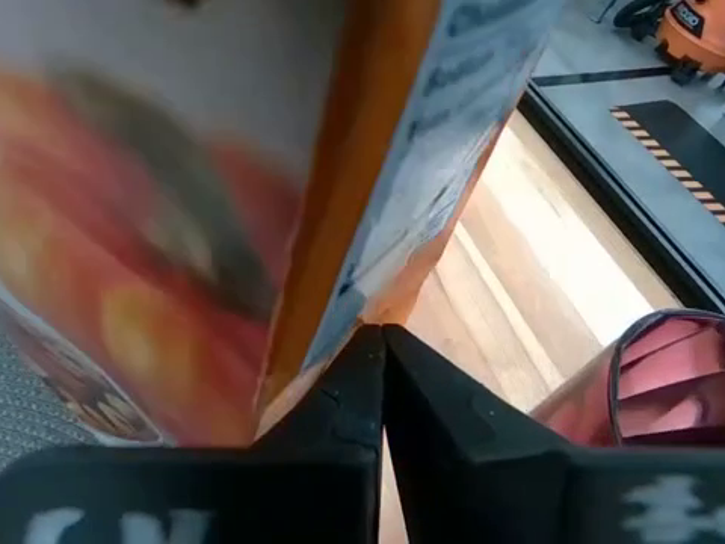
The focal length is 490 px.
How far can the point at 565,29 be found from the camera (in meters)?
2.71

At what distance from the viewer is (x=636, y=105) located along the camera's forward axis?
244.2cm

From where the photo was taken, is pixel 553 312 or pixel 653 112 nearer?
pixel 553 312

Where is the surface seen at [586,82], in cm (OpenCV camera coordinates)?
(108.3, -92.0, 243.5)

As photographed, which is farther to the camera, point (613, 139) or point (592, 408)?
point (613, 139)

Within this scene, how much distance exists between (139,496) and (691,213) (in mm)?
2401

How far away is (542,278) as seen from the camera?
1.231 ft

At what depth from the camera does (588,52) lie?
2.63 metres

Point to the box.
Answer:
[330, 309]

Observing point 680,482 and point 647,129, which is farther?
point 647,129

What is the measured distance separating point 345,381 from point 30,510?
48 mm

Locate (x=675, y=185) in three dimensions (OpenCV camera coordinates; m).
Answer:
(1.303, -0.363, 2.122)

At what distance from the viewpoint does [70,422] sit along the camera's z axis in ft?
0.73

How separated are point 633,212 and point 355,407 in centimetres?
43.9

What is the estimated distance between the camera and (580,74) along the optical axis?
245.3 cm

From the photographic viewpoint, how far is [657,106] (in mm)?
2496

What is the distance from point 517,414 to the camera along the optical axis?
68mm

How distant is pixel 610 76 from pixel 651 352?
282.4 centimetres
